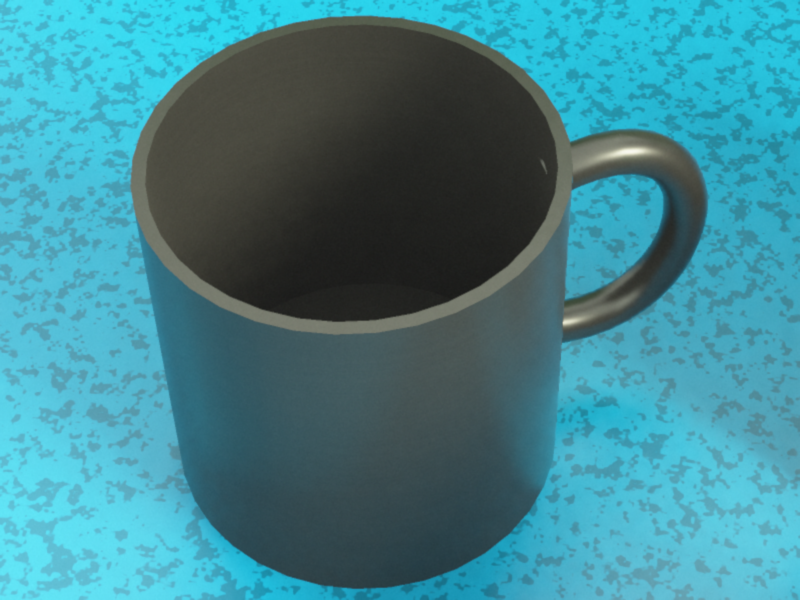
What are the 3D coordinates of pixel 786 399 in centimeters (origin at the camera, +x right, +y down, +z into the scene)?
(9.3, 2.4, 46.1)

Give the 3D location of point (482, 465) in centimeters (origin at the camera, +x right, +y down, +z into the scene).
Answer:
(1.7, 3.5, 40.8)

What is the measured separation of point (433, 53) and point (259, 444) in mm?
94

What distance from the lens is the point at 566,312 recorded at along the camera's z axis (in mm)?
446

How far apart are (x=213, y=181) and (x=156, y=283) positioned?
2.03 inches

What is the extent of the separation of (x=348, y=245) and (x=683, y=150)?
94 millimetres

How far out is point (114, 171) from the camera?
0.515 metres

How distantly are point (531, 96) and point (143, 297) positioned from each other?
5.21 inches

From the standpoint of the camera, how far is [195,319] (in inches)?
14.81

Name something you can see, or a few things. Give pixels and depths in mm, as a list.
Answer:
- mug (373, 228): 467 mm

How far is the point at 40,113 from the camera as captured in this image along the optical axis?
531 millimetres

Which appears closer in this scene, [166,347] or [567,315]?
[166,347]

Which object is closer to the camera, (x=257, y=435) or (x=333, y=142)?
(x=257, y=435)

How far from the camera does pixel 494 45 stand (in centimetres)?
54.4

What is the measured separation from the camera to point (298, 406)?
38.0 centimetres

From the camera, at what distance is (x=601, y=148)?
0.406 m

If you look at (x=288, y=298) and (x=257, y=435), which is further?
(x=288, y=298)

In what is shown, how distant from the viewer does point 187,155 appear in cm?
41.6
